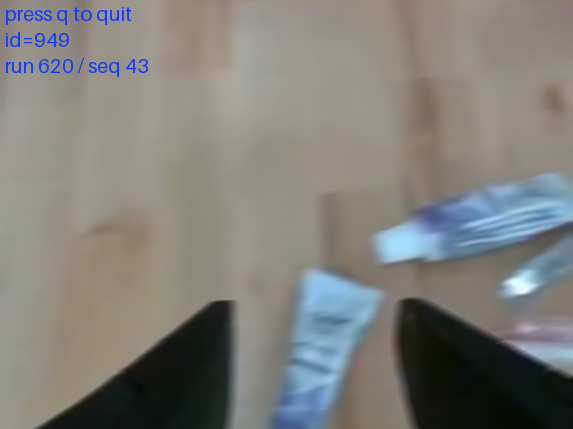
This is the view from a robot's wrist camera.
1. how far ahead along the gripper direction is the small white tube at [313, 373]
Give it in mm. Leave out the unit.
125
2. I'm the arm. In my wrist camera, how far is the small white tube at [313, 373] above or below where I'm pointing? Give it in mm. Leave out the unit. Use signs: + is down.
93
